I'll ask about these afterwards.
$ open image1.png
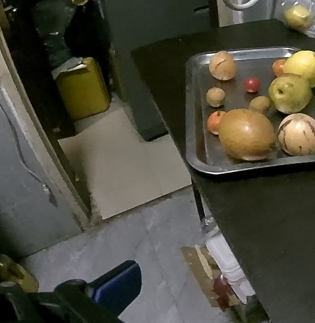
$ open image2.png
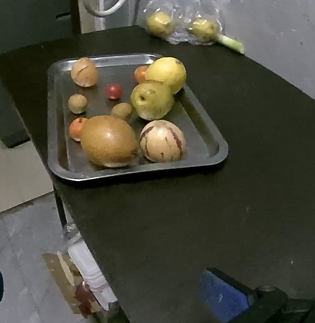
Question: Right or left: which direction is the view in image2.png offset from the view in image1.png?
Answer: Right

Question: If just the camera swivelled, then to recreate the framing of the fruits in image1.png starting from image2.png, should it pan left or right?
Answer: Left

